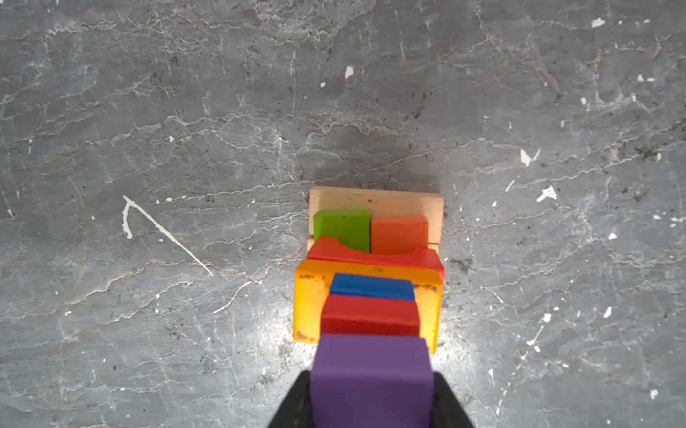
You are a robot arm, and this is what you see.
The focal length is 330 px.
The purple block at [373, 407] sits 8.2 centimeters from the camera.
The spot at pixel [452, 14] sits 17.0 centimeters from the camera.
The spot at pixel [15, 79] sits 20.9 centimeters from the camera.
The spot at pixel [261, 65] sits 18.8 centimeters from the camera.
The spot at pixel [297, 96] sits 18.9 centimeters from the camera.
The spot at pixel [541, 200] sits 18.2 centimeters from the camera.
